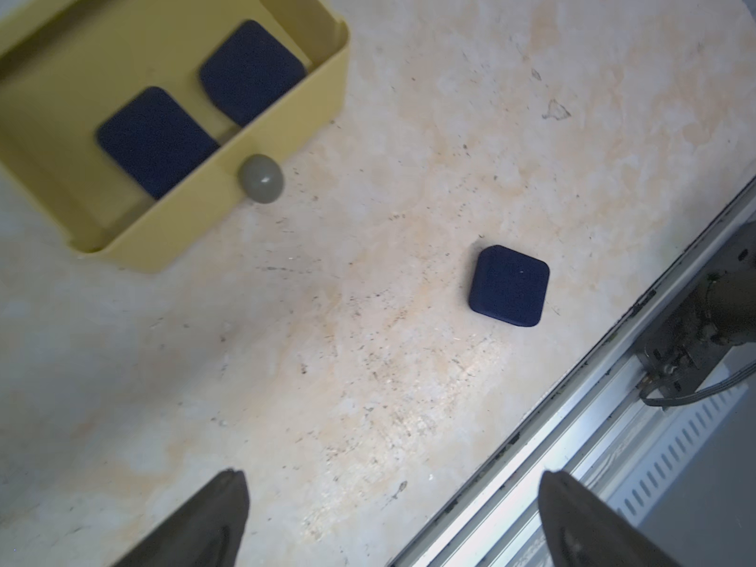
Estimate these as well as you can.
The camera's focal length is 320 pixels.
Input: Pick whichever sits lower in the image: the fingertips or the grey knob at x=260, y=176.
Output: The fingertips are lower in the image.
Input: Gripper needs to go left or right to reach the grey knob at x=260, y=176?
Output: Left for the grey knob at x=260, y=176.
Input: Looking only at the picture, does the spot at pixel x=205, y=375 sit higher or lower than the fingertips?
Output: The spot at pixel x=205, y=375 is higher in the picture.
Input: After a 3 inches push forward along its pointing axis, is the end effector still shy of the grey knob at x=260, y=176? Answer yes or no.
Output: yes
